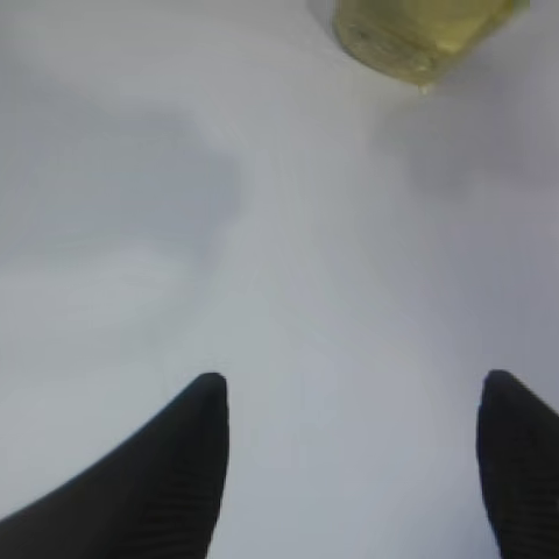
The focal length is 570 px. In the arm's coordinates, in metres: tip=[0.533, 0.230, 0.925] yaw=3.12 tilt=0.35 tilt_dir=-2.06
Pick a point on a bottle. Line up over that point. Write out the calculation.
Bottle: pixel (411, 41)
Spot straight below the gripper: (295, 307)
Gap right in the picture ~ 0.046 m
Gap up in the picture ~ 0.118 m
Picture right, in the arm's axes = (cos(yaw), sin(yaw)) = (cos(3.12), sin(3.12)) = (-1.000, 0.022)
Picture up, in the arm's axes = (-sin(yaw), cos(yaw)) = (-0.022, -1.000)
Move = gap right * picture right + gap up * picture up = 0.046 * (-1.000, 0.022) + 0.118 * (-0.022, -1.000) = (-0.049, -0.117) m
Goal = tip + move = (0.533, 0.230) + (-0.049, -0.117) = (0.484, 0.113) m
Length of the move = sqrt((-0.049)**2 + (-0.117)**2) = 0.127 m
Already lined up (within 0.02 m)? 0.127 >= 0.02, so no
